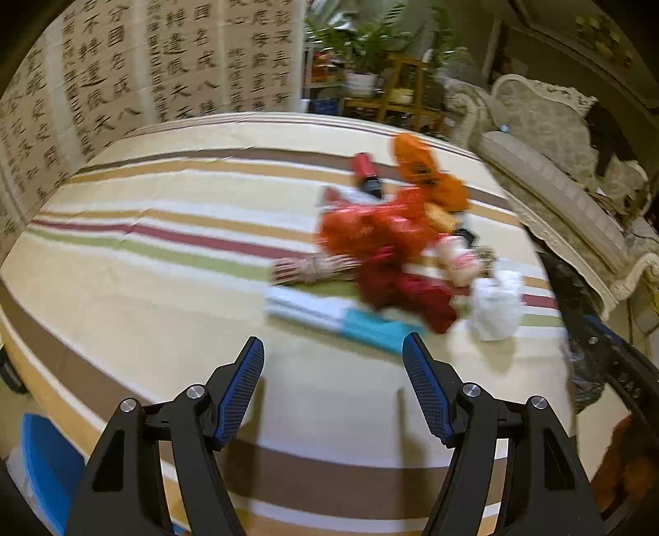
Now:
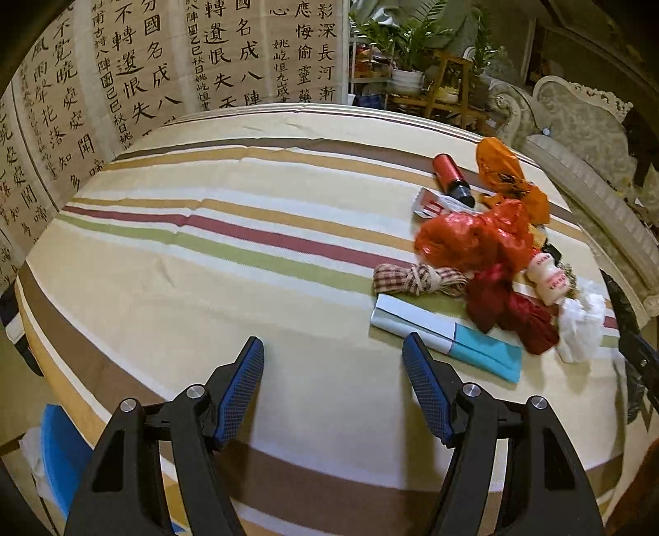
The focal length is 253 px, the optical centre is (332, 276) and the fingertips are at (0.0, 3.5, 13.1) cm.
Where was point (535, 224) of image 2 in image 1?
[451, 211]
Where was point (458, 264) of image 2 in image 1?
[352, 251]
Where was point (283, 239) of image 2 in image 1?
[207, 240]
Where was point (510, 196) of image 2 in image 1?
[424, 186]
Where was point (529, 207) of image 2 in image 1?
[441, 194]
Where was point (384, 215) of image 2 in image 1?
[295, 213]
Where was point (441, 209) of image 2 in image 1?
[345, 202]
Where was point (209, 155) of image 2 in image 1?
[155, 168]
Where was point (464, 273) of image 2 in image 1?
[361, 259]
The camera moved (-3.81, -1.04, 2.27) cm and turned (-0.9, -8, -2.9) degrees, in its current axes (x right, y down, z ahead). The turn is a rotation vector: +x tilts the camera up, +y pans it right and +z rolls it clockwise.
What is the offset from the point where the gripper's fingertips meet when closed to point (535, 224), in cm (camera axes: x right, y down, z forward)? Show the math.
Match in image 1: (451, 211)
Lens distortion: too large to triangulate
Depth by eye ≈ 17.3 cm
Right of the camera ≈ 18.6 cm
Down from the camera ≈ -4.8 cm
From the fingertips = (right, down, depth) − fingertips = (18.6, -4.8, 17.3) − (0.0, 3.5, 13.1) = (18.6, -8.3, 4.2) cm
Is that point where the fingertips would close? no
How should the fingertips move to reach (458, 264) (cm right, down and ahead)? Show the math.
Match in image 1: (352, 251)
Lens distortion: too large to triangulate
Depth by eye ≈ 13.7 cm
Right of the camera ≈ 7.5 cm
Down from the camera ≈ -0.7 cm
From the fingertips = (right, down, depth) − fingertips = (7.5, -0.7, 13.7) − (0.0, 3.5, 13.1) = (7.5, -4.2, 0.6) cm
Is that point where the fingertips would close? no
